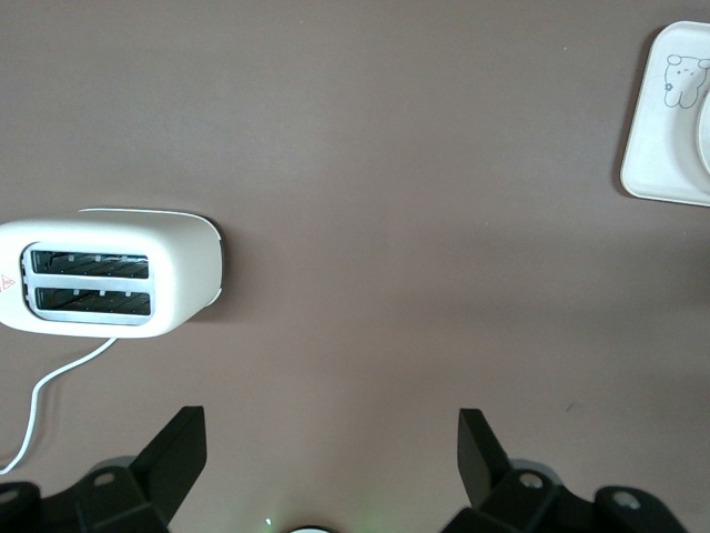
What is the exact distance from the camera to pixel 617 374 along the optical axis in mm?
648

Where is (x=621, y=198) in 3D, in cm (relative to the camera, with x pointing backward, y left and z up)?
(-59.5, -36.7, 10.2)

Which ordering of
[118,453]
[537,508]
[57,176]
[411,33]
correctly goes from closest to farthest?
1. [537,508]
2. [411,33]
3. [57,176]
4. [118,453]

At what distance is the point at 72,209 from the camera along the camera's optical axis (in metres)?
0.609

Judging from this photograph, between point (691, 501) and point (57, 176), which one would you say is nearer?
point (57, 176)

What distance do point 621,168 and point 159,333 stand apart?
632 millimetres

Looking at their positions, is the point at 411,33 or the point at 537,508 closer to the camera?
the point at 537,508

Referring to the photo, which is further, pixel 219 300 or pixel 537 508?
pixel 219 300

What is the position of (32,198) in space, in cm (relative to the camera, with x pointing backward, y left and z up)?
(-60.6, 46.3, 10.4)

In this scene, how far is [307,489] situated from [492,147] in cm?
59.6

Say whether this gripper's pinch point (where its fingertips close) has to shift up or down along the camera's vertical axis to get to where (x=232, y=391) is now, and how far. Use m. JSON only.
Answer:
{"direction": "down", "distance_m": 0.123}

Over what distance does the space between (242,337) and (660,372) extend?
0.635 m

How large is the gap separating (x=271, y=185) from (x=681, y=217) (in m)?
0.577

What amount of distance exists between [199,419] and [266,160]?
0.494 meters

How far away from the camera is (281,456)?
2.244 ft

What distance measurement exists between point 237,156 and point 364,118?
181 millimetres

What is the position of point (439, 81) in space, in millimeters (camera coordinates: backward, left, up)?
(-568, -108, 251)

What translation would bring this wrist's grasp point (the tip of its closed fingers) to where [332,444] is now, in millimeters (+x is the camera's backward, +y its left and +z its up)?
(-514, 31, -212)

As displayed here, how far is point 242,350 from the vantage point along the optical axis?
25.53 inches

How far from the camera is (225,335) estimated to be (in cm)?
64.4

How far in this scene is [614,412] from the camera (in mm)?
661

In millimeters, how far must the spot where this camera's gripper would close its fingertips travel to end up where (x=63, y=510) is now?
87

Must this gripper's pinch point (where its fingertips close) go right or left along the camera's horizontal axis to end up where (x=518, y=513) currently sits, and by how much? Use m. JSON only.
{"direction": "right", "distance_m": 0.045}

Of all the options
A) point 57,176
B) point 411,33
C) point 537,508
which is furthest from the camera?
point 57,176

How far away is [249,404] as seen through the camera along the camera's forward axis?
0.666 meters

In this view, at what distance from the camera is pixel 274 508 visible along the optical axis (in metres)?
0.703

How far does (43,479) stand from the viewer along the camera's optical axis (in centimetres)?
69.9
